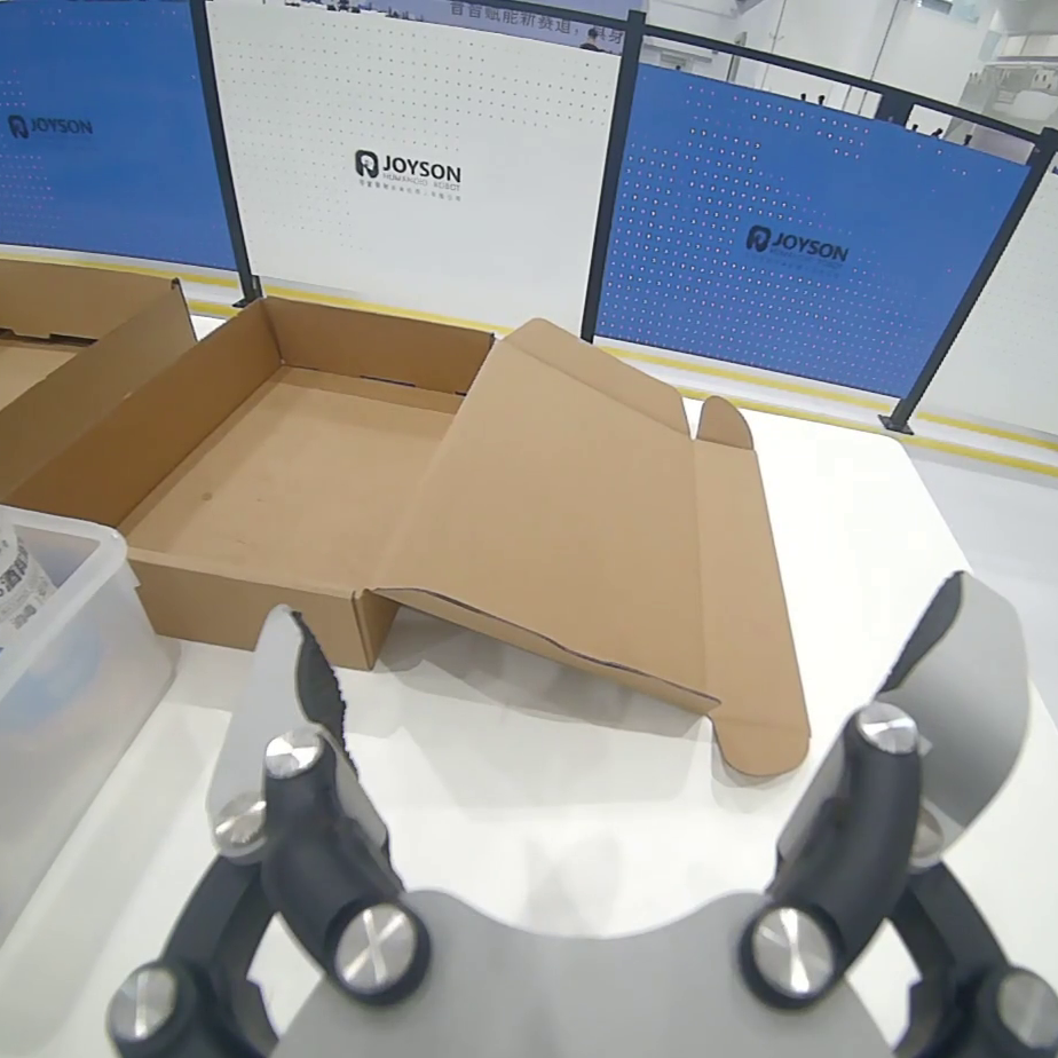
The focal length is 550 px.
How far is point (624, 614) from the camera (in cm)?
31.6
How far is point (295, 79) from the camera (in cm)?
179.1
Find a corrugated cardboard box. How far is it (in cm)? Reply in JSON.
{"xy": [339, 464], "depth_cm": 43.0}
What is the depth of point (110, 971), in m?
0.201
